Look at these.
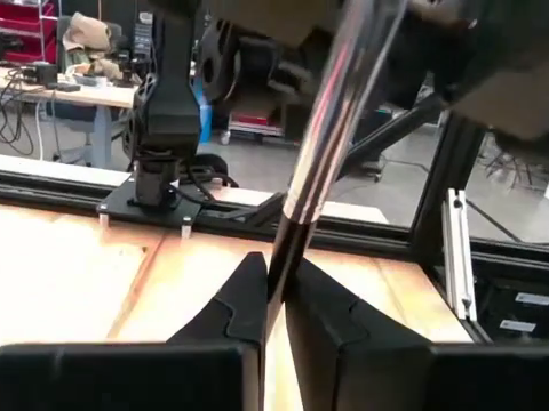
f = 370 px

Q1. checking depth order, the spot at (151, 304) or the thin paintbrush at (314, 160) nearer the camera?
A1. the thin paintbrush at (314, 160)

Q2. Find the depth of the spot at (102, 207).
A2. 0.447 meters

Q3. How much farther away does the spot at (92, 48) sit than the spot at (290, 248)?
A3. 2.399 meters

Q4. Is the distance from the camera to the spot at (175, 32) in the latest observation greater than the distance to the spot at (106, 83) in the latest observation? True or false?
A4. false

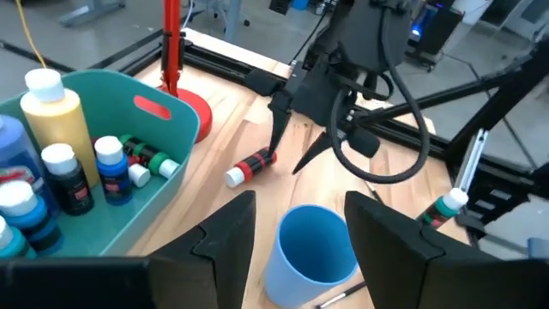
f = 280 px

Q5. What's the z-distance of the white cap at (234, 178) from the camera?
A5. 0.428 meters

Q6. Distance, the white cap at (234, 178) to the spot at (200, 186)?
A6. 0.056 meters

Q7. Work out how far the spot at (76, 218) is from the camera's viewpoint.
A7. 0.346 meters

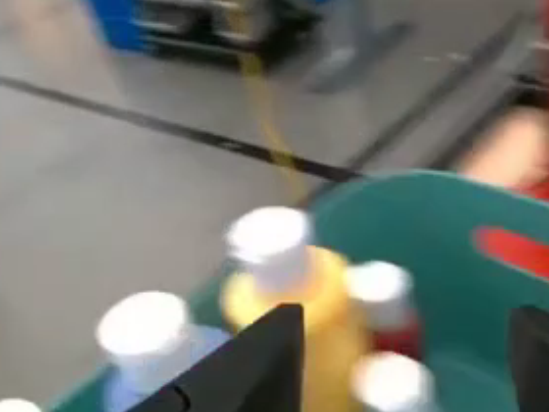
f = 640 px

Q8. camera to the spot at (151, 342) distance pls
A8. 0.206 meters

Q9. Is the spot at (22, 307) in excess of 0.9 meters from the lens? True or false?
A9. true

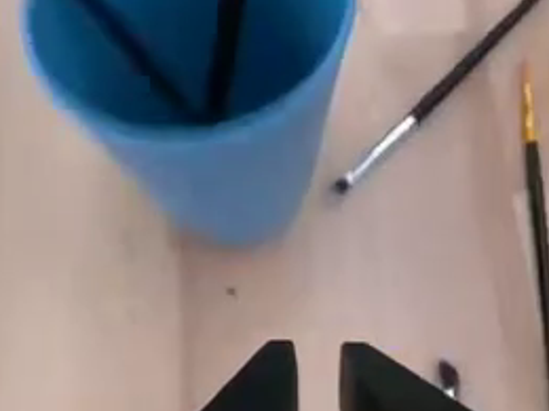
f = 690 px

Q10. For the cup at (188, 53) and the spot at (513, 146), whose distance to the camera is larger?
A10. the spot at (513, 146)

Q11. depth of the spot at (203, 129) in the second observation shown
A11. 0.494 meters

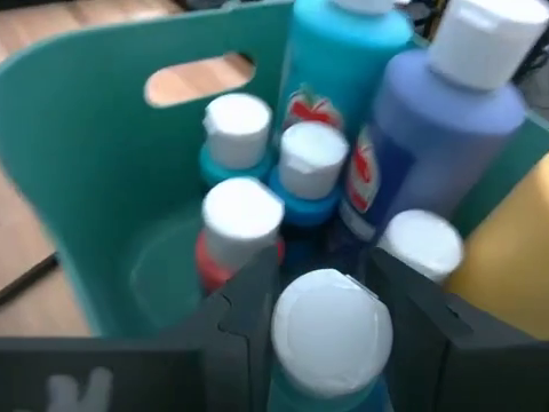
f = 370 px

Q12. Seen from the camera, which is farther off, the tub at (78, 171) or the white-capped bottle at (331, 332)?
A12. the tub

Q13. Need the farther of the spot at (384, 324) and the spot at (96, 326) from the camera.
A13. the spot at (96, 326)

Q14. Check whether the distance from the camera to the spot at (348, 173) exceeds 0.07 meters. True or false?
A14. true

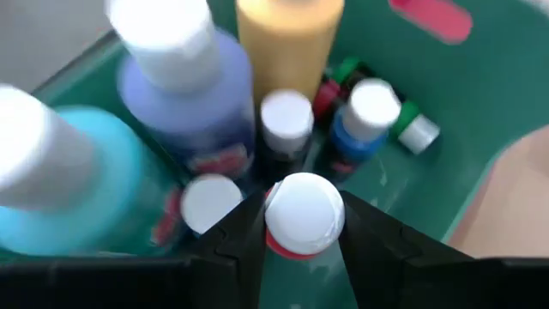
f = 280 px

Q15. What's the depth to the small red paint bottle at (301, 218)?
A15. 0.088 meters

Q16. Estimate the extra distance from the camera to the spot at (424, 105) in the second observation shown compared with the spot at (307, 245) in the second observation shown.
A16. 0.242 meters

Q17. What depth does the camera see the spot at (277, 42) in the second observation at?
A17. 2.971 meters

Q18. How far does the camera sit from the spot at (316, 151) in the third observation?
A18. 2.312 meters

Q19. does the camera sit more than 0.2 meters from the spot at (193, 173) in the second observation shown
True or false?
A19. true

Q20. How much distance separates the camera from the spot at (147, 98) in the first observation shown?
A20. 0.401 meters

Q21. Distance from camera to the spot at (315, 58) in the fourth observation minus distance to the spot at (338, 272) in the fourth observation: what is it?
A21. -0.056 meters

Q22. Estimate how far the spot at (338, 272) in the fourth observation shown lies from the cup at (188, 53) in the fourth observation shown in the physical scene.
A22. 0.103 meters

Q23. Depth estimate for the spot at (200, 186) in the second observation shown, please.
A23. 0.432 meters

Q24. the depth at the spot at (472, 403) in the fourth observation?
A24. 0.254 meters

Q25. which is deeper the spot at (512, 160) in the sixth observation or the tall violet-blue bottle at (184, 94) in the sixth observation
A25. the spot at (512, 160) in the sixth observation

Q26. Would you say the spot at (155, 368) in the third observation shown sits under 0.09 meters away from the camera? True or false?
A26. false

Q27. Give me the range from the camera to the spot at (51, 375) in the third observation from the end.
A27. 0.265 meters

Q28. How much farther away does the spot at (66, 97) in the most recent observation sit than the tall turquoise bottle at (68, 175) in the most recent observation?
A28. 0.043 meters

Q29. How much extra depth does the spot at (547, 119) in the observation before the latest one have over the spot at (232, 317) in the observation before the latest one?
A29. 1.911 meters

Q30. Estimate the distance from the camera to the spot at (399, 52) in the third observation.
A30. 2.806 meters

